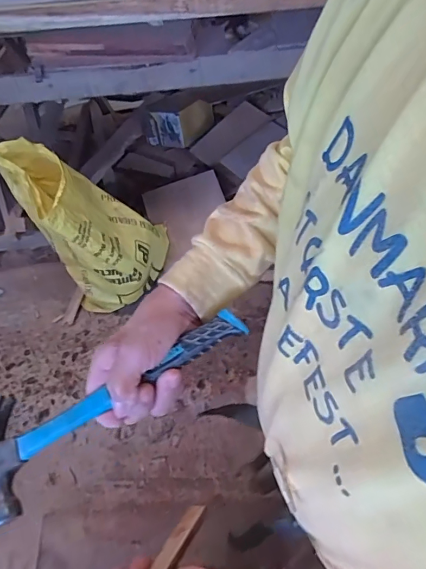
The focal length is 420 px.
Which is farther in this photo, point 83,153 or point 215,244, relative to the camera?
point 83,153

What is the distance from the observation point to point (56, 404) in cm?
136.5

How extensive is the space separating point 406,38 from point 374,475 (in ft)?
0.721

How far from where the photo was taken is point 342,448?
0.257 meters

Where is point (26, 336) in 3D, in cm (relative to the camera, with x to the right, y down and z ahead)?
(-63.4, 17.1, 152.1)

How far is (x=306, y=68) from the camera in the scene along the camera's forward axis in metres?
0.260

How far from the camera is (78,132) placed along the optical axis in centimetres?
206.6

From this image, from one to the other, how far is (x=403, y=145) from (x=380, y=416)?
13.3 cm

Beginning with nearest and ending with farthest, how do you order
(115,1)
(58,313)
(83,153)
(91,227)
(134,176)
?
(115,1) → (91,227) → (58,313) → (134,176) → (83,153)

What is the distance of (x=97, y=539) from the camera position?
121.8 centimetres

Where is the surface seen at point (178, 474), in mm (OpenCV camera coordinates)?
(-94, 535, 1280)

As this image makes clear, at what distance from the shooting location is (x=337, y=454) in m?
0.263

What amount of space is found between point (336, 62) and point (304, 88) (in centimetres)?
4.0

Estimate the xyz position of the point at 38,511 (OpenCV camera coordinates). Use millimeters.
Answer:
(-469, 608, 1255)

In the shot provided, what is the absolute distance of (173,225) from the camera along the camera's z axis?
5.361ft

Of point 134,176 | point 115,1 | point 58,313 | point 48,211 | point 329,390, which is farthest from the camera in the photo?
point 134,176

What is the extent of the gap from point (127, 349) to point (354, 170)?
0.252m

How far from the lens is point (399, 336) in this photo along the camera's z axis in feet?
0.622

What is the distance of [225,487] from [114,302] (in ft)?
2.170

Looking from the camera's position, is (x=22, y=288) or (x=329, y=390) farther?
(x=22, y=288)

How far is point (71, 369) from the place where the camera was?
142.5 cm

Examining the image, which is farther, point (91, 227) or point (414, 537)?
point (91, 227)

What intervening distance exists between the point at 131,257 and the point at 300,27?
803mm
